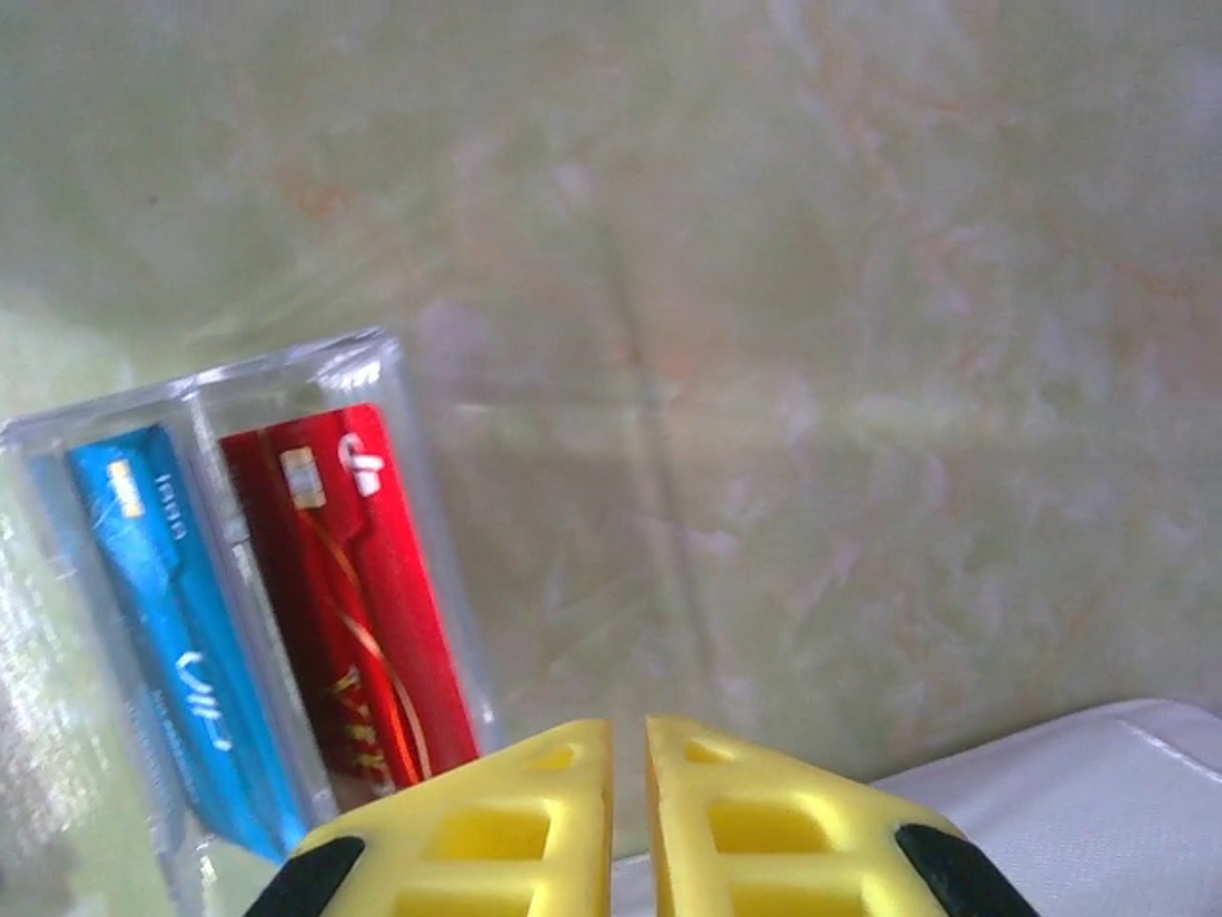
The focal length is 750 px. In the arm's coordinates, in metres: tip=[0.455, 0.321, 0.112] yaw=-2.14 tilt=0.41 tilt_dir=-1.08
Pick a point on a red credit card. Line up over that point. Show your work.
Red credit card: at (316, 478)
Where the gripper would land: (547, 579)
Gap right in the image ≈ -0.044 m
Gap up in the image ≈ 0.032 m
Image right, in the arm's axes = (cos(yaw), sin(yaw)) = (cos(-2.14), sin(-2.14)) = (-0.539, -0.842)
Image up, in the arm's axes = (-sin(yaw), cos(yaw)) = (0.842, -0.539)
Move = gap right × image right + gap up × image up = -0.044 × (-0.539, -0.842) + 0.032 × (0.842, -0.539) = (0.051, 0.020) m
Goal = tip + move = (0.455, 0.321) + (0.051, 0.020) = (0.506, 0.341) m
Length of the move = √(0.051² + 0.020²) = 0.055 m
Lined up before the move (within 0.02 m)? 0.055 ≥ 0.02, so no
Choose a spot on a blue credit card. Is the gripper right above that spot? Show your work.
Blue credit card: at (128, 476)
Where the gripper would land: (547, 579)
Gap right in the image ≈ -0.080 m
Gap up in the image ≈ 0.033 m
Image right, in the arm's axes = (cos(yaw), sin(yaw)) = (cos(-2.14), sin(-2.14)) = (-0.539, -0.842)
Image up, in the arm's axes = (-sin(yaw), cos(yaw)) = (0.842, -0.539)
Move = gap right × image right + gap up × image up = -0.080 × (-0.539, -0.842) + 0.033 × (0.842, -0.539) = (0.071, 0.050) m
Goal = tip + move = (0.455, 0.321) + (0.071, 0.050) = (0.526, 0.371) m
Length of the move = √(0.071² + 0.050²) = 0.087 m
Lined up (within 0.02 m)? 0.087 ≥ 0.02, so no
